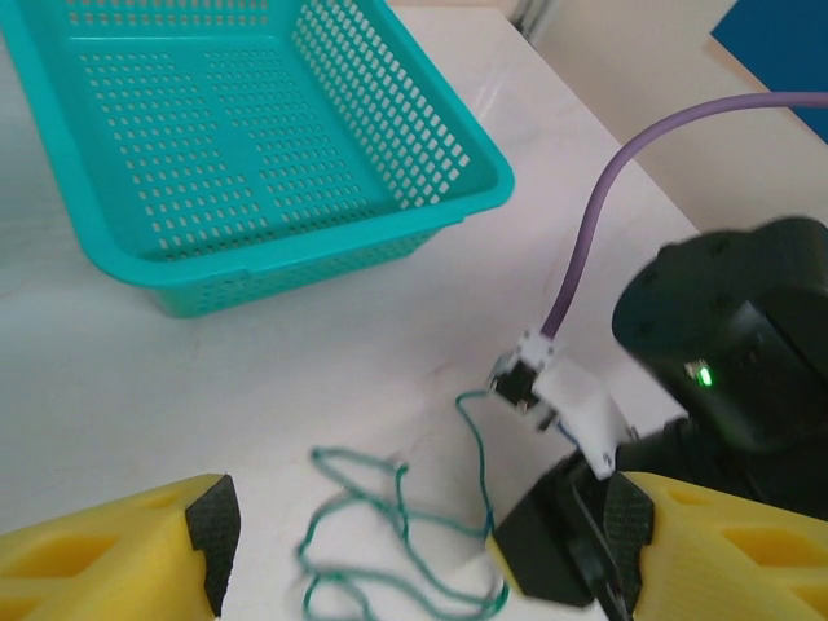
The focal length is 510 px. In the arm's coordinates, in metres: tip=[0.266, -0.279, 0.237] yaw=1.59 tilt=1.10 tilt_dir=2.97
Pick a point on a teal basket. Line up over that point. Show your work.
Teal basket: pixel (325, 252)
Where the gripper would land: (274, 607)
Gap right in the picture: about -0.010 m (measured parallel to the ground, though from here the point appears right of the landing spot)
Gap up in the picture: about 0.152 m
Picture right, in the arm's axes = (cos(yaw), sin(yaw)) = (cos(1.59), sin(1.59)) = (-0.019, 1.000)
Picture up, in the arm's axes = (-sin(yaw), cos(yaw)) = (-1.000, -0.019)
Move = gap right * picture right + gap up * picture up = -0.010 * (-0.019, 1.000) + 0.152 * (-1.000, -0.019) = (-0.152, -0.013) m
Goal = tip + move = (0.266, -0.279) + (-0.152, -0.013) = (0.114, -0.292) m
Distance to move = sqrt((-0.152)^2 + (-0.013)^2) = 0.153 m
Lined up to begin with (within 0.02 m)? 0.153 >= 0.02, so no
